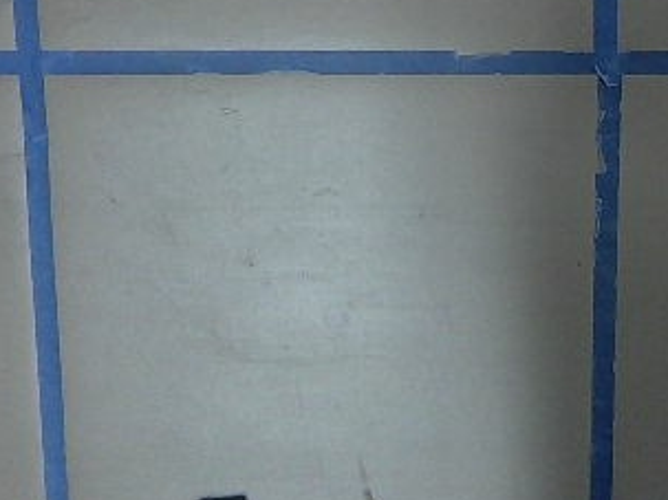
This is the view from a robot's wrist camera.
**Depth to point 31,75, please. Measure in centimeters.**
44.3 centimeters from the camera.

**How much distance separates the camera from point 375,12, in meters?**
It's roughly 0.416 meters from the lens.

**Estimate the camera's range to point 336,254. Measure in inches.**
Roughly 17.5 inches from the viewpoint.

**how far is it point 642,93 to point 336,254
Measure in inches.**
Around 5.8 inches, point to point.

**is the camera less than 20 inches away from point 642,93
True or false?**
true

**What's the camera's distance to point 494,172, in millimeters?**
Depth: 426 millimeters.

